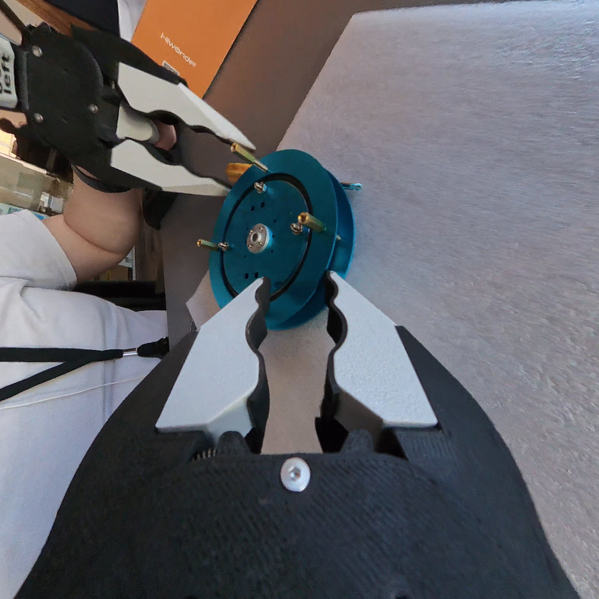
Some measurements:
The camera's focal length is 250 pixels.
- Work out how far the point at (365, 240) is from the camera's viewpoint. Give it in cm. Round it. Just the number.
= 15
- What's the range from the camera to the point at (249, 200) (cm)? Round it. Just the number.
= 18
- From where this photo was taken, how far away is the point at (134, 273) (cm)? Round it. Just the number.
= 200
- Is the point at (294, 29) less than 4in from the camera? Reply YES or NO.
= NO
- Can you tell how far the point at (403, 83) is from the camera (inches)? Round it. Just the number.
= 6
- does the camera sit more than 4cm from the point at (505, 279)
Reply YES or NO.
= YES
